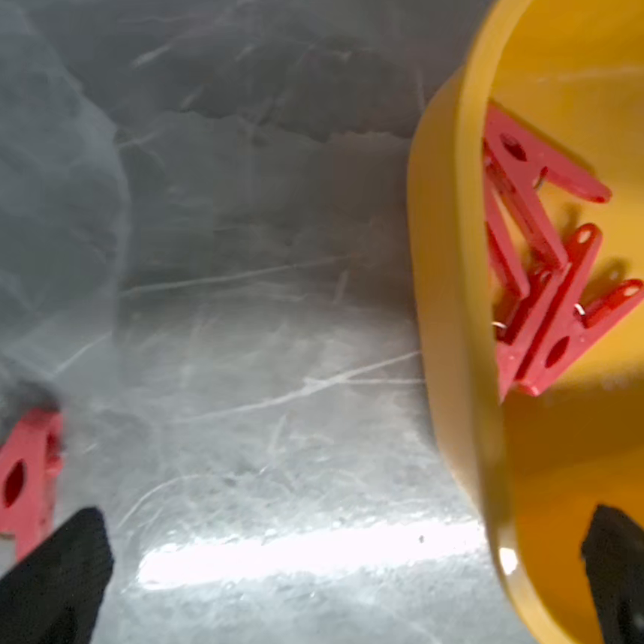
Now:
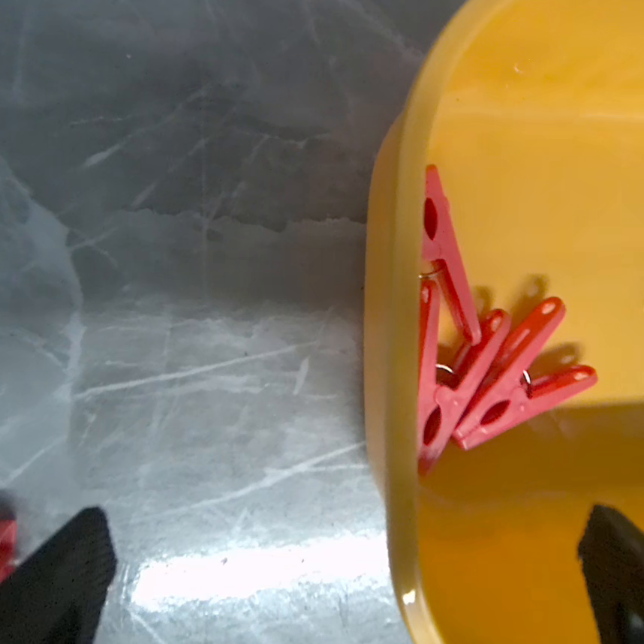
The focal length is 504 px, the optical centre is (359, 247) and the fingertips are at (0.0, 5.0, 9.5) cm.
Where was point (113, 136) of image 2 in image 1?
[163, 36]
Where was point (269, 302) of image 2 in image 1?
[310, 212]
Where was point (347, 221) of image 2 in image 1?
[389, 135]
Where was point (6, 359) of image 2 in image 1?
[54, 252]
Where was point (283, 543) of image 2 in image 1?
[321, 454]
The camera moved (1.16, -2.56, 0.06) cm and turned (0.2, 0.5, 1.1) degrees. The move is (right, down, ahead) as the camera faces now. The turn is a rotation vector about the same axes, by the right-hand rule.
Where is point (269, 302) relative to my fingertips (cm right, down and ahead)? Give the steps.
Match in image 1: (310, 212)
Lens distortion: small
Without the rotation = (310, 212) rotated by (-0.2, -0.5, -1.1) degrees = (305, 215)
Parallax in y = 215 - 302 = -87 px
Pixels from centre = 215 - 247 = -32 px
Depth = (focal length · move down - pixels from centre · move ahead) / parallax = (504 · (-2.56) - (-32) · 0.06) / (-87) = (-1290.24 - (-1.92)) / (-87) = -1288.32 / (-87) = 14.8 cm
Right of the camera = (x - centre x) · depth / focal length = (269 - 359) · 14.8 / 504 = -2.6 cm
Down from the camera = (y - centre y) · depth / focal length = (302 - 247) · 14.8 / 504 = 1.6 cm
Offset = (right, down, depth) - fingertips = (-2.6, 1.6, 14.8) - (0.0, 5.0, 9.5) = (-2.6, -3.4, 5.3) cm
Would closing now pinch that exact spot? no
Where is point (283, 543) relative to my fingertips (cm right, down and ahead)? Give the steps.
Match in image 1: (321, 454)
Lens distortion: small
Without the rotation = (321, 454) rotated by (-0.2, -0.5, -1.1) degrees = (321, 457)
Parallax in y = 457 - 543 = -86 px
Pixels from centre = 457 - 247 = 210 px
Depth = (focal length · move down - pixels from centre · move ahead) / parallax = (504 · (-2.56) - 210 · 0.06) / (-86) = (-1290.24 - 12.6) / (-86) = -1302.84 / (-86) = 15.1 cm
Right of the camera ≈ -2.3 cm
Down from the camera ≈ 8.3 cm
Offset = (right, down, depth) - fingertips = (-2.3, 8.3, 15.1) - (0.0, 5.0, 9.5) = (-2.3, 3.3, 5.6) cm
Would closing now pinch that exact spot? no
